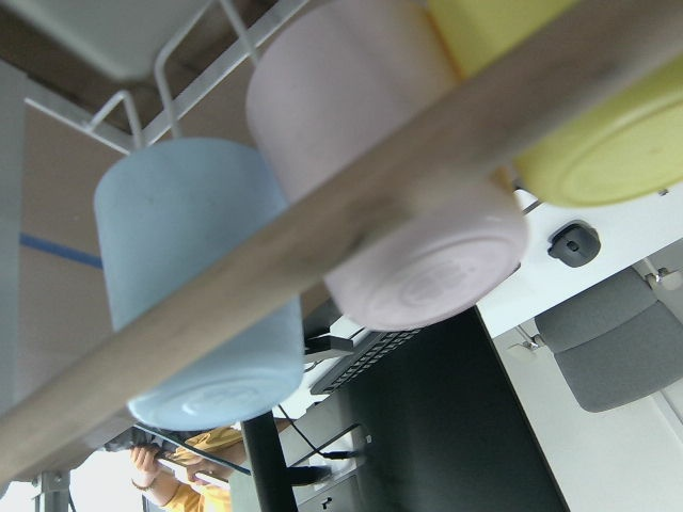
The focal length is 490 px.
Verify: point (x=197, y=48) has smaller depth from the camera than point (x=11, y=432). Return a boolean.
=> false
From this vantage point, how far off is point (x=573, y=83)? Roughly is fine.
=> 6 cm
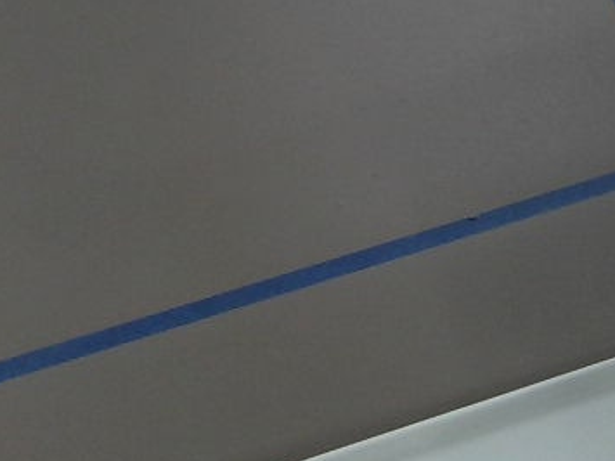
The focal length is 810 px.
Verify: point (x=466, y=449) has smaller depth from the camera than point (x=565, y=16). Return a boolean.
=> true
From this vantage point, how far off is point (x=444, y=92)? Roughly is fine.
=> 43 cm
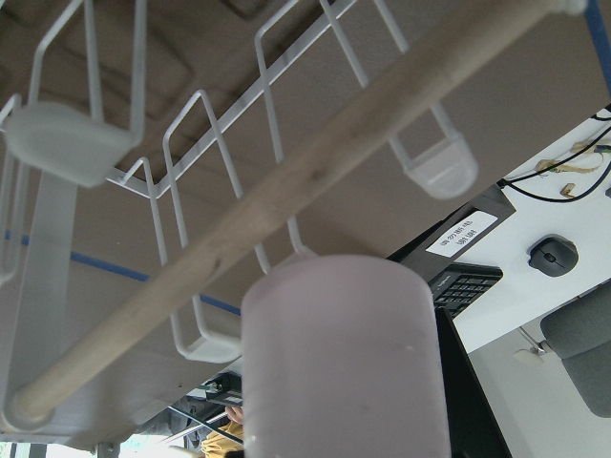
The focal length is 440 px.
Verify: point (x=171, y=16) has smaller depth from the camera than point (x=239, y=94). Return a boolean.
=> true
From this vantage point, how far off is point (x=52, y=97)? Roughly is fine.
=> 26 cm
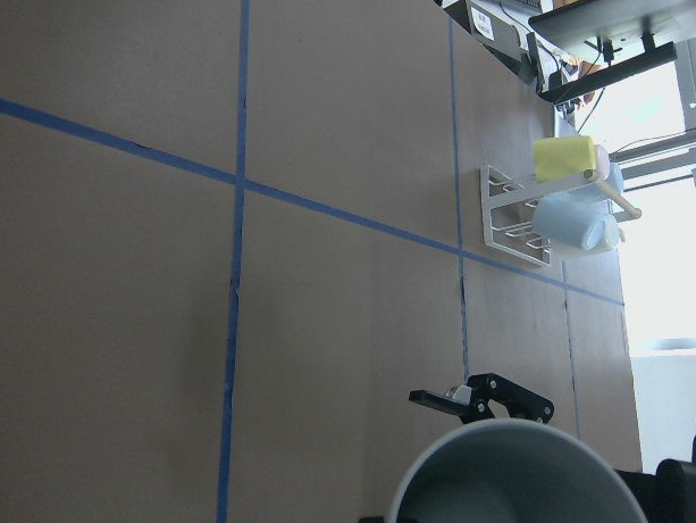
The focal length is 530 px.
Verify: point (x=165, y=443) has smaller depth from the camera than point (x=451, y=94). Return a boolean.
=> true
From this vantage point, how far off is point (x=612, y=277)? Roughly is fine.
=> 131 cm
